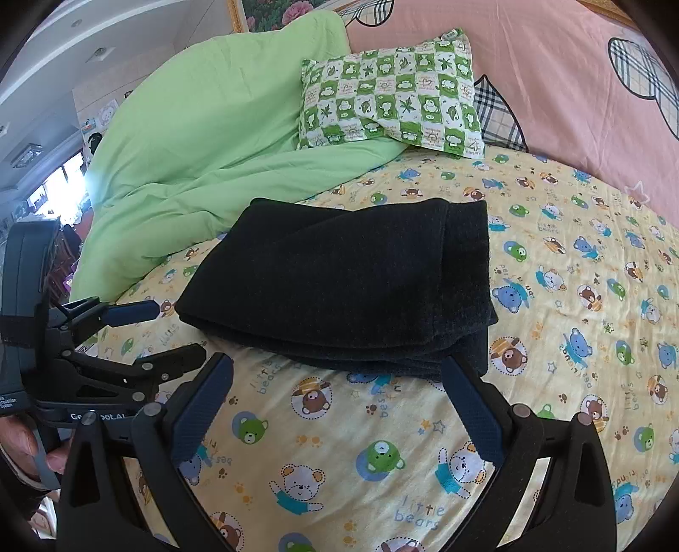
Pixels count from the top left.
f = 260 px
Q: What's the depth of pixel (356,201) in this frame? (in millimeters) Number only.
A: 349
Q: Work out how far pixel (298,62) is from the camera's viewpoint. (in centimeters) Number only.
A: 41.1
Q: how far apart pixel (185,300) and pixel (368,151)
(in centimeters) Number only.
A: 36.3
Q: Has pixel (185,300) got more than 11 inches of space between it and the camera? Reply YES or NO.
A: NO
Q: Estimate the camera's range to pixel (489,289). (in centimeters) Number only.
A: 11.8
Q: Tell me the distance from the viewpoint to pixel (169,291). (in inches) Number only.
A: 11.2
